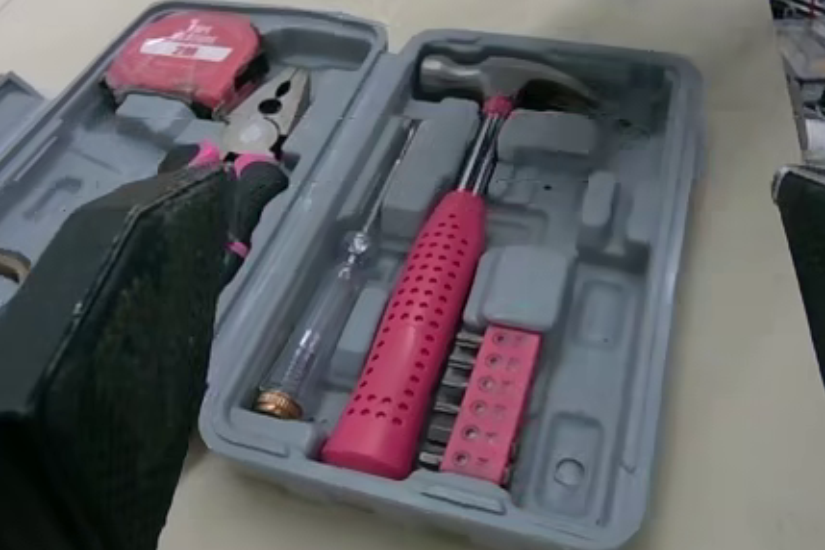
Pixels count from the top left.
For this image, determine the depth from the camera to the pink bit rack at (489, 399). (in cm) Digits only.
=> 20.3
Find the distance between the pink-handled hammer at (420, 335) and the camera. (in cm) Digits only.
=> 21.3
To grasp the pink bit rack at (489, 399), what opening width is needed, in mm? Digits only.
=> 16
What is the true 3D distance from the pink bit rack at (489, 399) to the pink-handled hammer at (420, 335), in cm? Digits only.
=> 2.7
